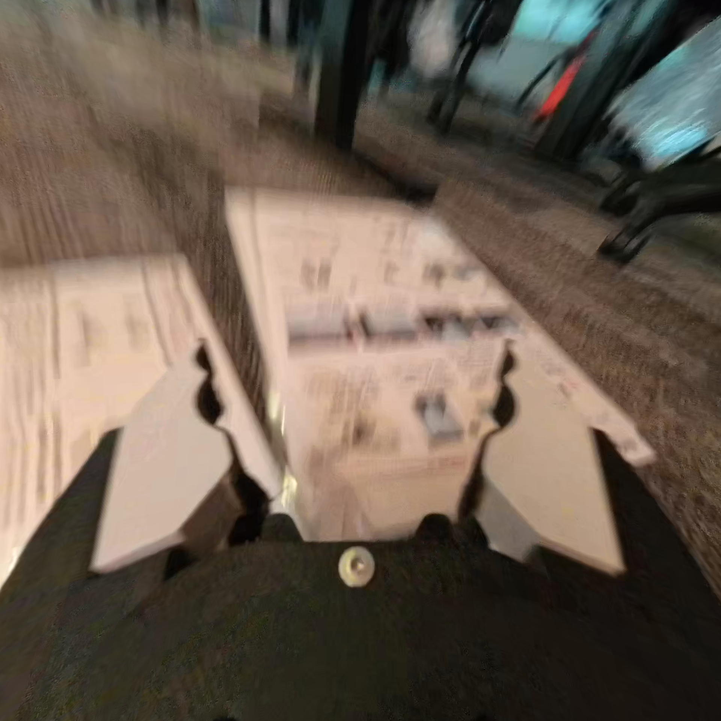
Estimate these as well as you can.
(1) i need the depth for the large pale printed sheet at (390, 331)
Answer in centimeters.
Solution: 28.5 centimeters.
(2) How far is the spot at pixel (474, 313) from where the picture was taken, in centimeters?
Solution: 33.5 centimeters.
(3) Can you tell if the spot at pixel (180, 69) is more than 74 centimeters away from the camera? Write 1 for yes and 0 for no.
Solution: 1
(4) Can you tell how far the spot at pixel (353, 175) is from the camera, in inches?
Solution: 23.2 inches.
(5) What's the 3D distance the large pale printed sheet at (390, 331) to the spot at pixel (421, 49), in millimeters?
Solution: 3631 millimeters.
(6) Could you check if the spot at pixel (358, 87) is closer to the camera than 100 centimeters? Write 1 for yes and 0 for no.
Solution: 1
